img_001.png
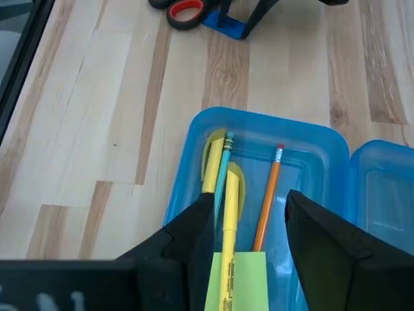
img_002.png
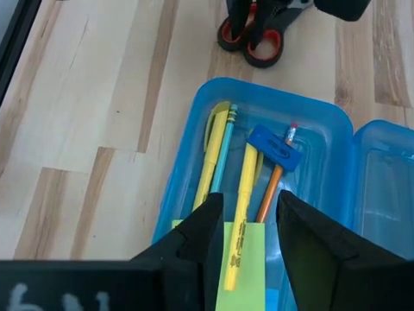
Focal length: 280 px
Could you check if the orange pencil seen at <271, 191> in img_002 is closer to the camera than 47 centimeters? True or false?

true

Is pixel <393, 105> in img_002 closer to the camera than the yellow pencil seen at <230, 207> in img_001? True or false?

false

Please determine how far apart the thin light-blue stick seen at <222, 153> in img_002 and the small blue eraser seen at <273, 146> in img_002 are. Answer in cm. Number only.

4.6

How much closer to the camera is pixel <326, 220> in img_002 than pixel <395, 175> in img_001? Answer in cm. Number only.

18.4

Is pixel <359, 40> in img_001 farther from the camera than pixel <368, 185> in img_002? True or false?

true

